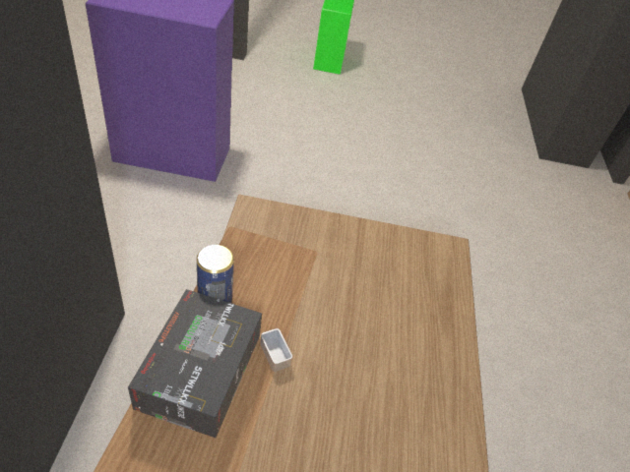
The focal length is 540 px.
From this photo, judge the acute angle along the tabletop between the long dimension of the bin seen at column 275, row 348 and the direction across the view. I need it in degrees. 64°
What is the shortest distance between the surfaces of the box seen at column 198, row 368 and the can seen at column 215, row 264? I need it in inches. 0.7 inches
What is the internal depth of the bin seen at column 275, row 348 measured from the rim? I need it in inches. 1.0 inches
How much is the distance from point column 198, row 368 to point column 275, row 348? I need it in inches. 6.7 inches
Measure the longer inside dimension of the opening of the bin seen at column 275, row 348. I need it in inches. 2.4 inches
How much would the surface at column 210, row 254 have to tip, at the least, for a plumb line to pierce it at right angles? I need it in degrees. 0°
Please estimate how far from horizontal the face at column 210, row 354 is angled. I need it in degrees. 0°
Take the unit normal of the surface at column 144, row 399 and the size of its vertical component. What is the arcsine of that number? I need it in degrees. 0°
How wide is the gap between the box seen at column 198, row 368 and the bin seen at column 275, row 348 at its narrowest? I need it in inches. 0.2 inches
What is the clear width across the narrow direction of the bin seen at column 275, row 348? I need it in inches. 1.3 inches
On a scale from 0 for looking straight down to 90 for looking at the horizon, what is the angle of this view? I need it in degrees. 45°
